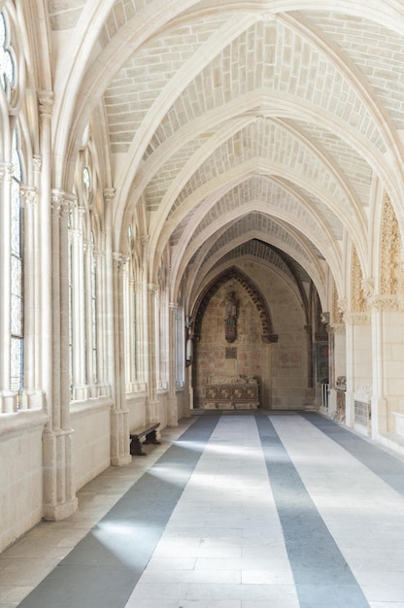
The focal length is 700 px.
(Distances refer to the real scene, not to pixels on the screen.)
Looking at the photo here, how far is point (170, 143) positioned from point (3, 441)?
712 cm

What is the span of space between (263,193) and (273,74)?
21.4 feet

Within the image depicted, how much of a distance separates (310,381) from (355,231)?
11348 millimetres

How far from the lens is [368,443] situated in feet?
40.9

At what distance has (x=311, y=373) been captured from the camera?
2484 centimetres

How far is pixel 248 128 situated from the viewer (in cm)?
1331

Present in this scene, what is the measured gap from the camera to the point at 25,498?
5.88 meters

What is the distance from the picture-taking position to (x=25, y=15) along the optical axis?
6.27 meters

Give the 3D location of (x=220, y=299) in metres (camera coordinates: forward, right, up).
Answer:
(25.69, 0.69, 0.16)

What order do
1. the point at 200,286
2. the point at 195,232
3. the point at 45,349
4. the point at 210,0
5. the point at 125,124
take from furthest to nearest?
1. the point at 200,286
2. the point at 195,232
3. the point at 125,124
4. the point at 210,0
5. the point at 45,349

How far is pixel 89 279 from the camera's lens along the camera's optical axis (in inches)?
362

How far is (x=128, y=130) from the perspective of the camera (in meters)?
10.1

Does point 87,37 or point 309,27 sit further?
point 309,27

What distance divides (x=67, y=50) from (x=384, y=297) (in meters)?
8.66

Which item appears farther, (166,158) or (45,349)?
(166,158)

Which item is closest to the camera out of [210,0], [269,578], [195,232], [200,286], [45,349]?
[269,578]

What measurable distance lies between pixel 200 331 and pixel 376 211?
13.0 metres

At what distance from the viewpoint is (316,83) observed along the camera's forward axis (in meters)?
10.5

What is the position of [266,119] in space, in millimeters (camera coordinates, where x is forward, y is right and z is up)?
(12617, 1163, 3313)

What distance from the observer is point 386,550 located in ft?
17.0

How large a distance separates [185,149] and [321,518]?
8009mm

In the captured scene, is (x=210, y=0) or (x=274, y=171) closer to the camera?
(x=210, y=0)

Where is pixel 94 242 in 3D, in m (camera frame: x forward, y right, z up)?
(9.76, -1.49, 0.86)
